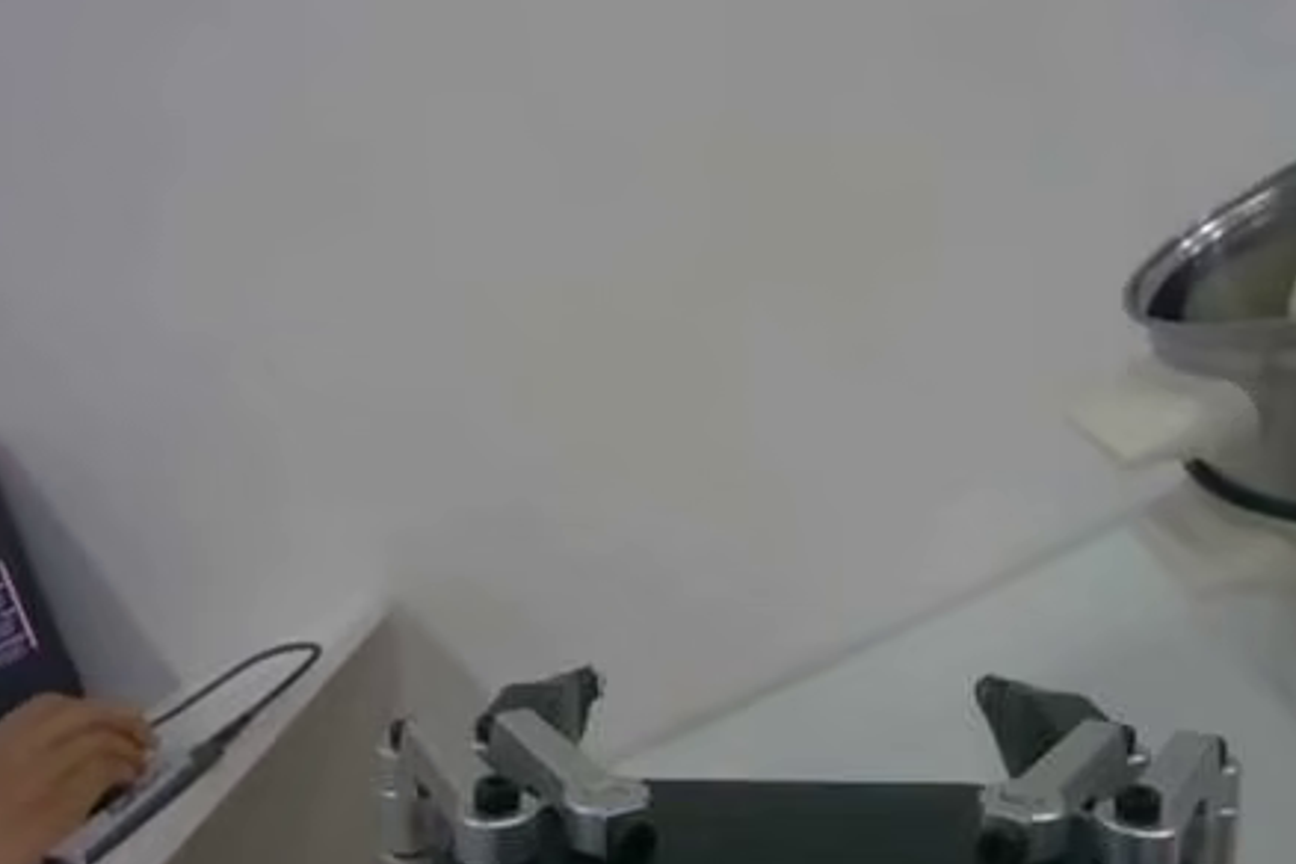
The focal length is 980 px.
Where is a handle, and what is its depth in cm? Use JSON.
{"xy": [1167, 415], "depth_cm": 35.5}
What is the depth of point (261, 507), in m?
0.723
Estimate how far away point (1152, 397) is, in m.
0.371
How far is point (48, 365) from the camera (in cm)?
70.3
